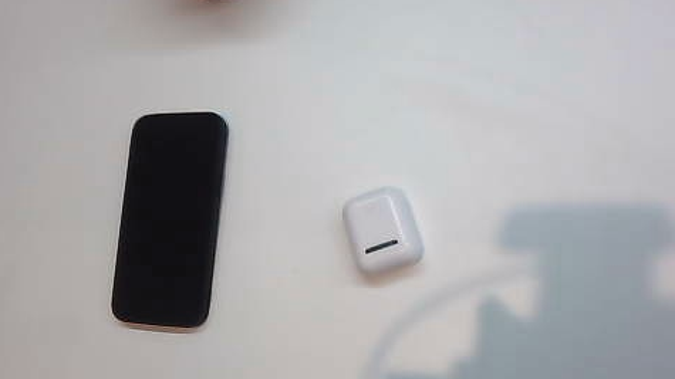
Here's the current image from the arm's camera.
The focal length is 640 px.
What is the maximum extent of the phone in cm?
16.3
